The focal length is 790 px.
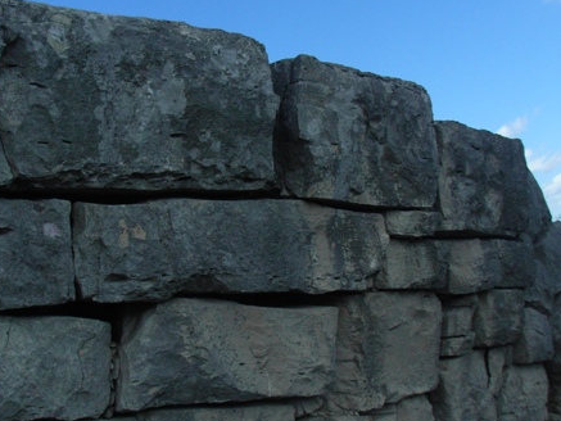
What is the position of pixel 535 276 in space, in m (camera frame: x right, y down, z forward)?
(2.70, 0.71, 8.63)

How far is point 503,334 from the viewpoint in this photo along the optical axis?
778cm

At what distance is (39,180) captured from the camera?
4.51 metres

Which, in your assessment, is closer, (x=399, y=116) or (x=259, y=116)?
(x=259, y=116)

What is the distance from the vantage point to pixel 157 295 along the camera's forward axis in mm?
4806

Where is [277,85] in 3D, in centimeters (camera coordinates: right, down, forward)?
(-2, -90, 578)

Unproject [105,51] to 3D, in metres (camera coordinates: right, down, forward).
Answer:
(-1.04, -0.95, 4.71)

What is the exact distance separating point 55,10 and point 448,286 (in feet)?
13.6

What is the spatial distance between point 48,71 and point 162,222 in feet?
3.67

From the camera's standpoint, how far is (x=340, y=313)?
5.98 m

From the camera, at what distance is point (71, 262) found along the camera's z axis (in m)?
4.61

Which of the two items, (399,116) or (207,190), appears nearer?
(207,190)

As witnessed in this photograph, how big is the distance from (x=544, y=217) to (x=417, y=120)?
334 centimetres

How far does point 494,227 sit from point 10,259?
15.6 ft

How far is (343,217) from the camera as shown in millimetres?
5784

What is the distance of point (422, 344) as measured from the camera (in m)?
6.54

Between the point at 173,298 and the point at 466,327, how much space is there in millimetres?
3363

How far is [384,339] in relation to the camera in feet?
20.3

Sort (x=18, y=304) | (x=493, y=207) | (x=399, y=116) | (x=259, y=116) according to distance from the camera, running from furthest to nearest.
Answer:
(x=493, y=207), (x=399, y=116), (x=259, y=116), (x=18, y=304)

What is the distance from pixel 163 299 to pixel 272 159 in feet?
4.05

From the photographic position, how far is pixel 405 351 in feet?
20.9

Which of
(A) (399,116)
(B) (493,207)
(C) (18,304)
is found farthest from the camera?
(B) (493,207)

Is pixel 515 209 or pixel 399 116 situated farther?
pixel 515 209
